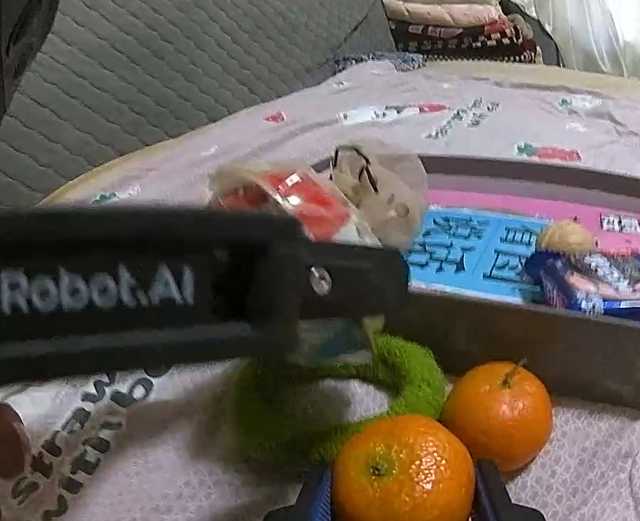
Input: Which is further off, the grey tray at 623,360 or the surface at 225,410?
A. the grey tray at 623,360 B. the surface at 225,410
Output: B.
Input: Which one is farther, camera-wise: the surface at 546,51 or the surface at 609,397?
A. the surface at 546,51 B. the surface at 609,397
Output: A.
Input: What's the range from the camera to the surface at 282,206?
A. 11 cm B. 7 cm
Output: A.
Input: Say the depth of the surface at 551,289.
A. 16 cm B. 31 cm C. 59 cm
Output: A.
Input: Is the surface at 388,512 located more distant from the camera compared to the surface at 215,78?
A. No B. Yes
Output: A.
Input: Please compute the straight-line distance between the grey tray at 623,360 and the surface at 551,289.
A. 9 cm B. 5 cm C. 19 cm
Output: B.
